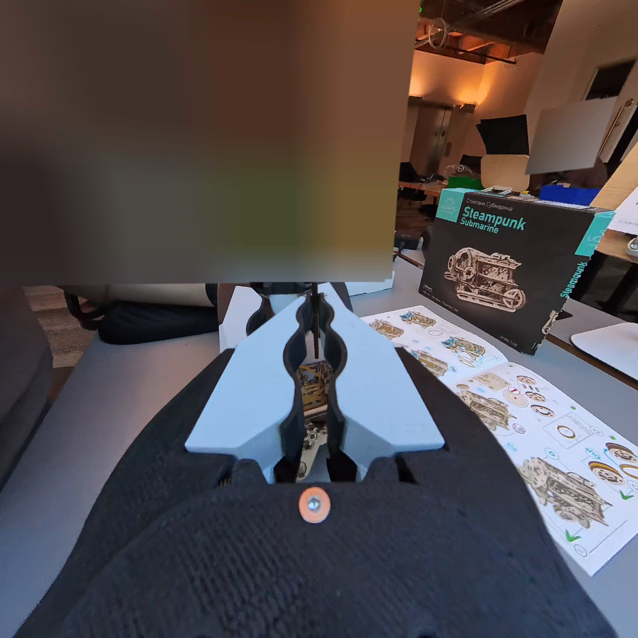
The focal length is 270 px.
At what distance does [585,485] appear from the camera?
206 mm

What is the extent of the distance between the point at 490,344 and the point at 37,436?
478 millimetres

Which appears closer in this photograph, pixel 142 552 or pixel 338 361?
pixel 142 552

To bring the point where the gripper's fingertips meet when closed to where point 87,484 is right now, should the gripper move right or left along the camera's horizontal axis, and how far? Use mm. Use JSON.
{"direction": "left", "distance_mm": 167}

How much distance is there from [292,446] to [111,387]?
0.286 m

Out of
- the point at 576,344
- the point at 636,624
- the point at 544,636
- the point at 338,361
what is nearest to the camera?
the point at 544,636

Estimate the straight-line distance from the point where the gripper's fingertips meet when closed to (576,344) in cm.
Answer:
40.4

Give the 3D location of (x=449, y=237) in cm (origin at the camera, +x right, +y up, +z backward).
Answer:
(19.5, 12.3, -40.1)

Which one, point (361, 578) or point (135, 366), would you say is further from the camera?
point (135, 366)

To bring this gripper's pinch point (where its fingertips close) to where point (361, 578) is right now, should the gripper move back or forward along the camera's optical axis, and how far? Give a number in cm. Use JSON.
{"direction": "back", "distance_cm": 11.1}

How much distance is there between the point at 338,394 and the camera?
3.05 inches

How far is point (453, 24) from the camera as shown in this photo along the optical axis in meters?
4.351

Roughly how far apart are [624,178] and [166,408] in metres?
0.499

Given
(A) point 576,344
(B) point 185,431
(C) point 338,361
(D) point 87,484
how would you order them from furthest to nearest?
1. (A) point 576,344
2. (D) point 87,484
3. (C) point 338,361
4. (B) point 185,431

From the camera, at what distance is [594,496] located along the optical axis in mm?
199

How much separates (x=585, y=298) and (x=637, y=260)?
8.595 ft

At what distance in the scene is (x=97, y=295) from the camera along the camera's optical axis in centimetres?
37.0

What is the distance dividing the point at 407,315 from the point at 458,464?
0.373 metres

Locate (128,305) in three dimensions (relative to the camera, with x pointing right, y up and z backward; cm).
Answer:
(-26.7, 1.9, -37.5)

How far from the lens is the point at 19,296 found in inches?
9.12

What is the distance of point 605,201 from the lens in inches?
12.67

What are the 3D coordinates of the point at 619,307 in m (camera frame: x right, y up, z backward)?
(1.665, 0.062, -1.482)

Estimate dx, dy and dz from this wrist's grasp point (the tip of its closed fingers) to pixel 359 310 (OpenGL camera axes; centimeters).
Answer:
(6.6, 0.0, -27.2)

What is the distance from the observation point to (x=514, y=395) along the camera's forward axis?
0.901 ft

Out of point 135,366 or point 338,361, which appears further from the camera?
point 135,366

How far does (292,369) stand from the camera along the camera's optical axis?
0.103 metres

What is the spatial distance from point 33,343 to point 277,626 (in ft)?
1.028
